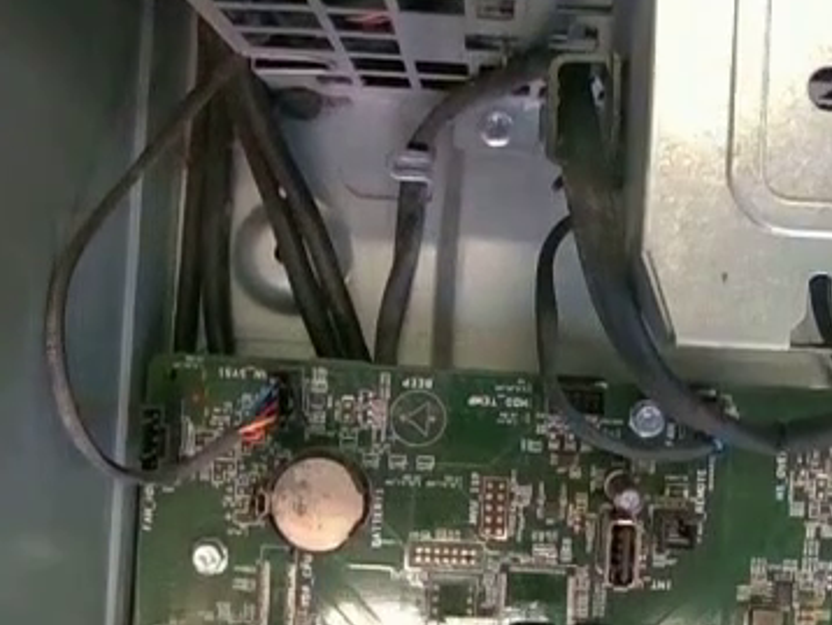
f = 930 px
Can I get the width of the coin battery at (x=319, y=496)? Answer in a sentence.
The physical width of the coin battery at (x=319, y=496) comes out to 2.0 cm.
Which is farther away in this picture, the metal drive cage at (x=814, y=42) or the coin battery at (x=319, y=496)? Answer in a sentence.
Measured from the camera, the farther of the metal drive cage at (x=814, y=42) and the coin battery at (x=319, y=496) is the coin battery.
